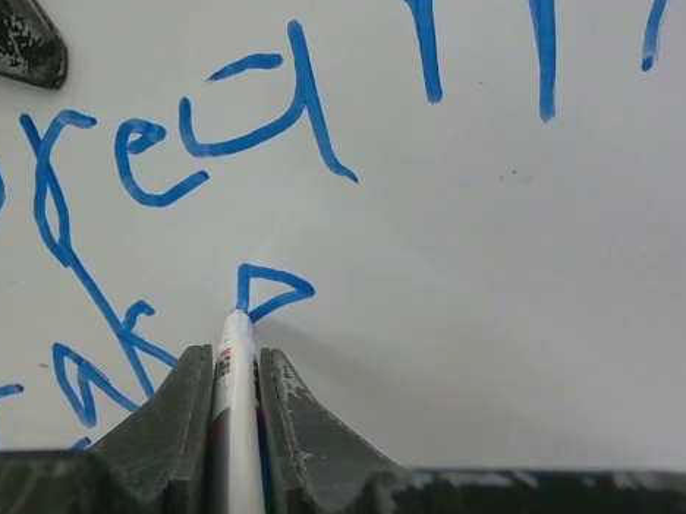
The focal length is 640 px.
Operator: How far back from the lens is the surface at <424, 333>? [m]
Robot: 0.184 m
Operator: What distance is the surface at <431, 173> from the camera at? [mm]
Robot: 169 mm
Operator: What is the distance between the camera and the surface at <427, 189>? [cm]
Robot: 17.0 cm
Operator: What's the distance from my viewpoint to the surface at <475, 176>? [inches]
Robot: 6.7 in
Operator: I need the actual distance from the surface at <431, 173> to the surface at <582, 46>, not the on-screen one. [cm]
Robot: 4.5 cm
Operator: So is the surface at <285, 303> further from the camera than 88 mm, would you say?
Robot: yep
